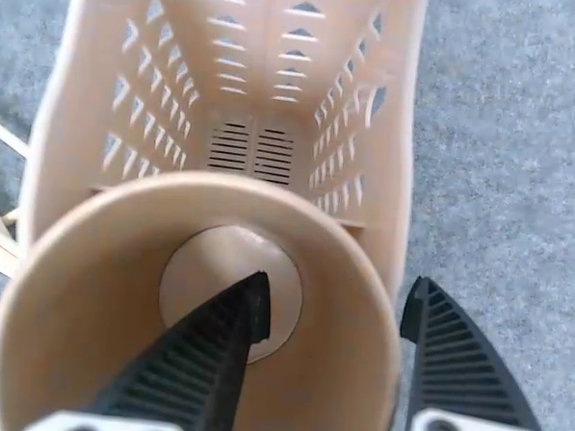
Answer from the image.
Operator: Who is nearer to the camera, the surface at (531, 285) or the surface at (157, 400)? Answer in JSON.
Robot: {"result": "surface at (157, 400)"}
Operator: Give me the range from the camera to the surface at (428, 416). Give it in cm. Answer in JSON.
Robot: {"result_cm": 7.7}
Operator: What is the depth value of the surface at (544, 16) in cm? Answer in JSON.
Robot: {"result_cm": 24.8}
